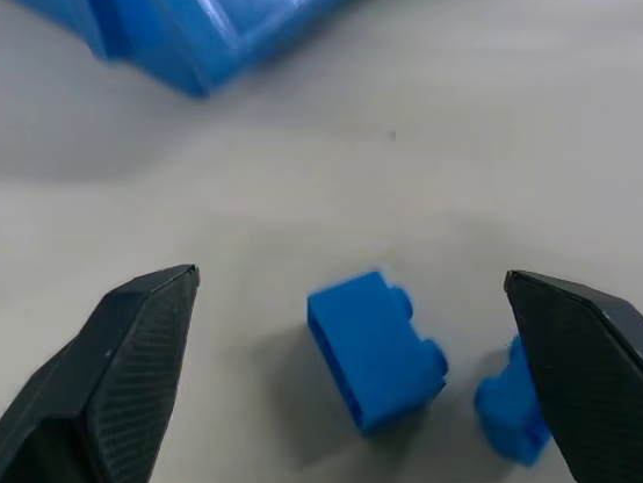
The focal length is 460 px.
Query: The smaller blue block near 513,413 or the surface at 246,339: which one is nearer the camera? Answer in a sentence.
Result: When the smaller blue block near 513,413 and the surface at 246,339 are compared by distance to the camera, the closer is the smaller blue block near 513,413.
Query: What's the camera's distance to the surface at 522,369? (in cm) Answer in a sentence.
Result: The distance between the lens and the surface at 522,369 is 10.1 cm.
Query: Checking: how far is the blue bin near 201,28 from my camera right now? (in cm) Answer in a sentence.
Result: In camera coordinates, the blue bin near 201,28 has a depth of 14.7 cm.
Query: camera to the surface at 319,412 distance pls
(in cm) Answer in a sentence.
Result: The surface at 319,412 lies at roughly 11.3 cm from the camera.
Query: Find the distance between the surface at 99,355 and the camera. (in cm) Answer in a sentence.
Result: The surface at 99,355 lies at roughly 6.2 cm from the camera.
Query: What depth does the camera see the surface at 390,330 at? (in cm) Answer in a sentence.
Result: The surface at 390,330 lies at roughly 10.9 cm from the camera.
